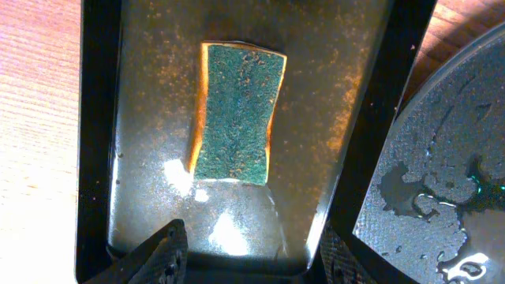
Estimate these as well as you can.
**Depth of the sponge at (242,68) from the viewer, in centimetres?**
Roughly 15.4 centimetres from the viewpoint.

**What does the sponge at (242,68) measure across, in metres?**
About 0.049 metres across.

